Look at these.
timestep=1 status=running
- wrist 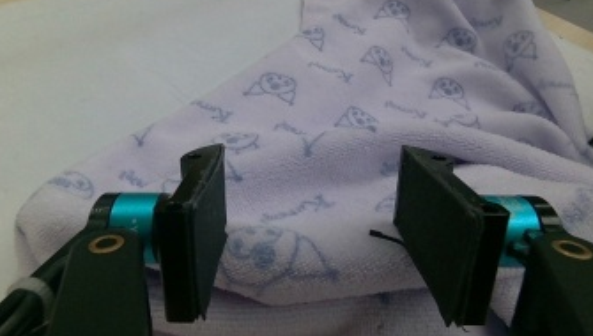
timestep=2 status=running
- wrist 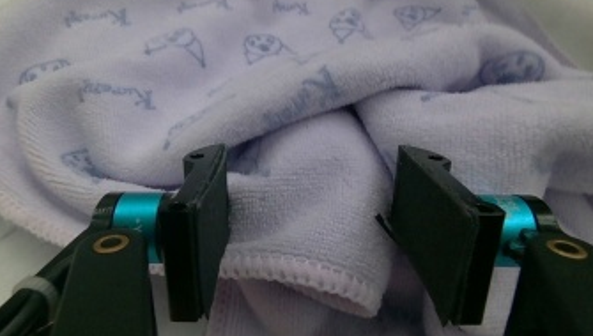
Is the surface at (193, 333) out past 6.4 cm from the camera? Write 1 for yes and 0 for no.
1
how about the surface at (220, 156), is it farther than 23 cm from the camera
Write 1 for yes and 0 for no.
0
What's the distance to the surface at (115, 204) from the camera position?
Judging by eye, the surface at (115, 204) is 7.9 cm from the camera.
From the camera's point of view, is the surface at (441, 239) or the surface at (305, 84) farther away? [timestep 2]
Checking the surface at (305, 84) against the surface at (441, 239), the farther from the camera turns out to be the surface at (305, 84).
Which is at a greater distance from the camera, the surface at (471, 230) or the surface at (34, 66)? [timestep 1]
Of the surface at (471, 230) and the surface at (34, 66), the one sitting further away is the surface at (34, 66).
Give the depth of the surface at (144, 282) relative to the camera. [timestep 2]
The image puts the surface at (144, 282) at a depth of 5.9 cm.
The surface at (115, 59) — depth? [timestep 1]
The camera sees the surface at (115, 59) at a depth of 22.4 cm.
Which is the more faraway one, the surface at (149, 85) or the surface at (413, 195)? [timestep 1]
Between the surface at (413, 195) and the surface at (149, 85), the one that lies farther from the camera is the surface at (149, 85).
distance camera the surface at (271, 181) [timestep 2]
Looking through the camera, the surface at (271, 181) is about 10.8 cm away.
